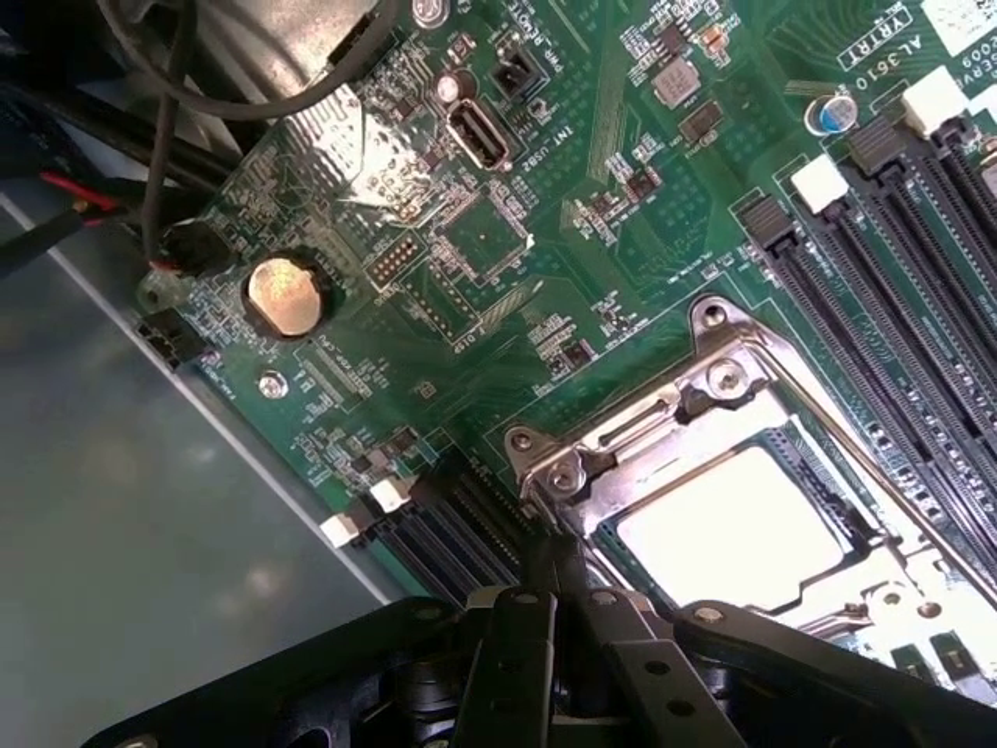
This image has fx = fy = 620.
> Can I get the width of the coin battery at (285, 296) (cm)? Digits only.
2.1
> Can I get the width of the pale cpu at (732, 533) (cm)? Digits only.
4.2
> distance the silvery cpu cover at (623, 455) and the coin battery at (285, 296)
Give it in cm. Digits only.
9.1
